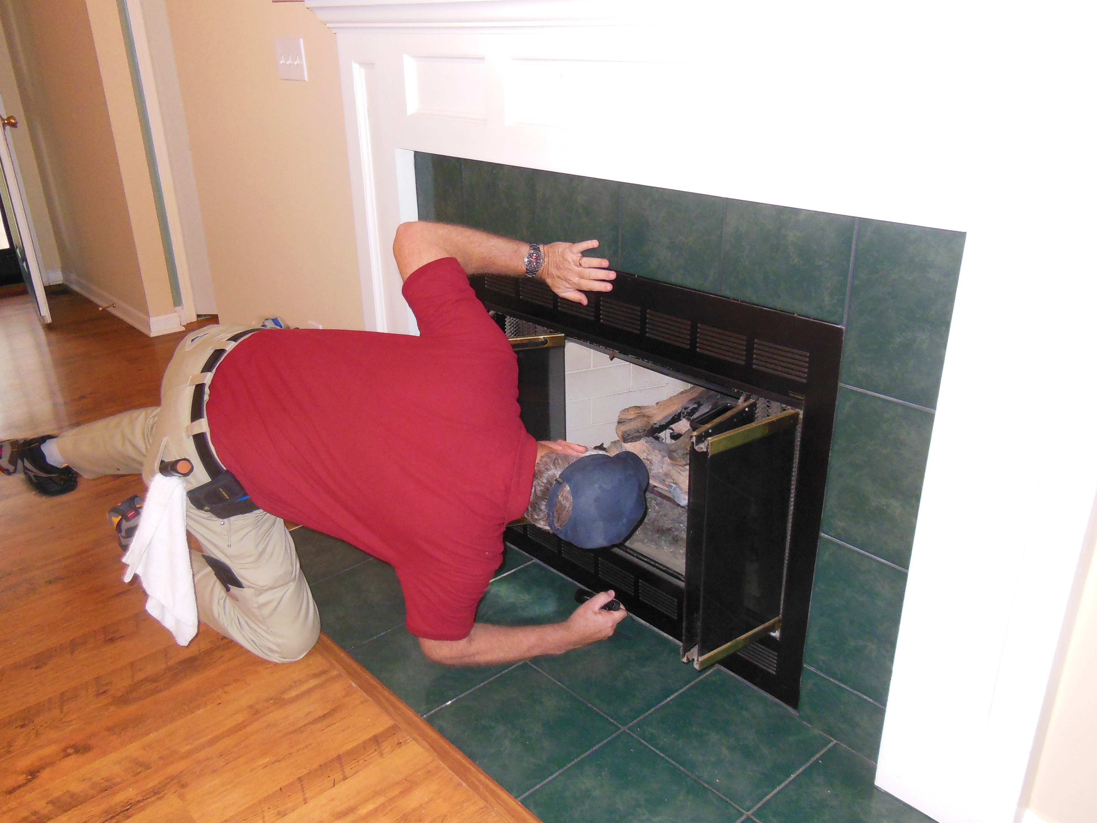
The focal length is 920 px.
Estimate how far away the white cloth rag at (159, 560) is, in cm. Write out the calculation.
Opposite edges: (160, 474), (177, 642)
True span ≈ 36.9 cm
Span in the image = √((177 - 160)² + (642 - 474)²) = 169 px
Depth = focal length · true span / span in the image = 920 · 36.9 / 169 = 200.9 cm
